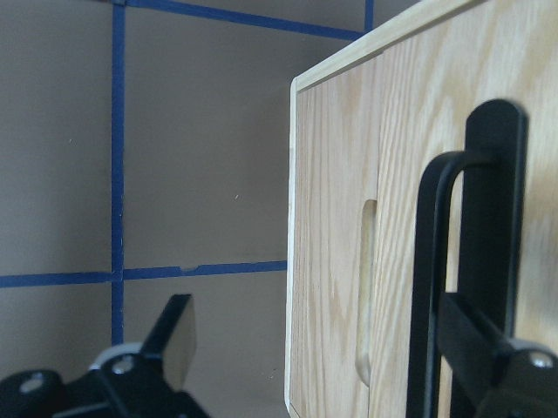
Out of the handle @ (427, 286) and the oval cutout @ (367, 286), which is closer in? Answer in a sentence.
The handle is in front.
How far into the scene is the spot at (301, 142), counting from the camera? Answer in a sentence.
That's 37.7 centimetres.
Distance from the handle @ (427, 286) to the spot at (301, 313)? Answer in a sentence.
The distance is about 23.7 centimetres.
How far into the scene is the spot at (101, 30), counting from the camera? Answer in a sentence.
The camera is 34.0 centimetres from the spot at (101, 30).
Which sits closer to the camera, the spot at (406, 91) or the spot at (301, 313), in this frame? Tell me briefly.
Looks like the spot at (406, 91).
